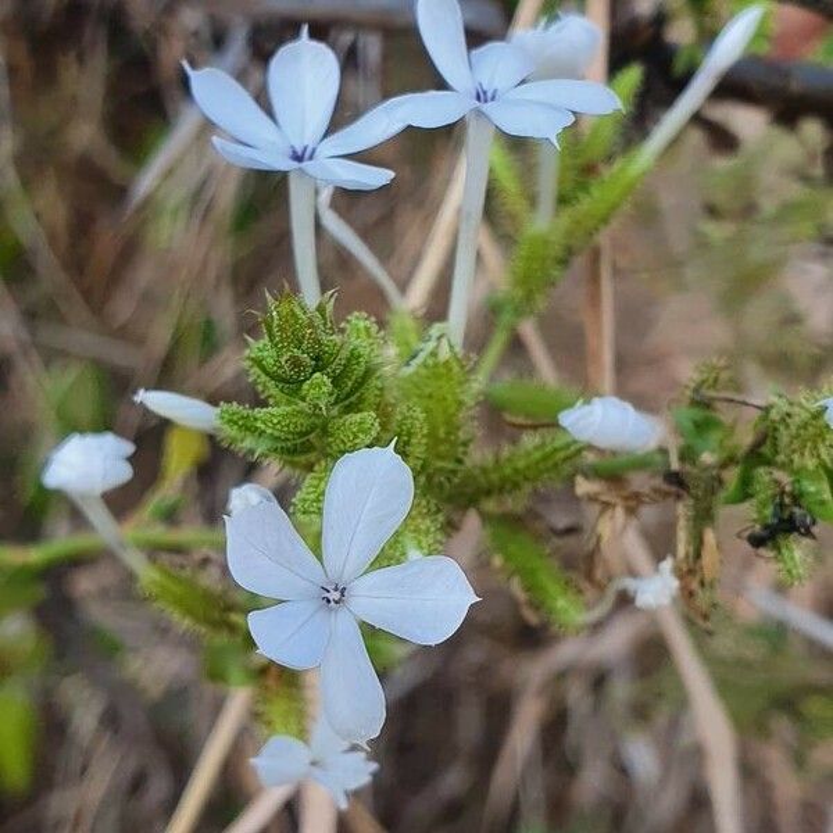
distance camera the dark insect at 782,525
=> I'd estimate 15.8 cm.
distance camera the flower bud at 179,408
=> I'd estimate 16.8 cm.
distance camera the flower petal at 350,683
=> I'd estimate 13.9 cm.
distance camera pixel 567,599
=> I'd estimate 17.4 cm.
distance camera pixel 300,52
=> I'd estimate 16.0 cm.
distance camera pixel 293,156
=> I'd estimate 15.6 cm.
how far away is the flower bud at 179,408 from the flower petal at 350,683
=> About 4.0 cm, straight-line.
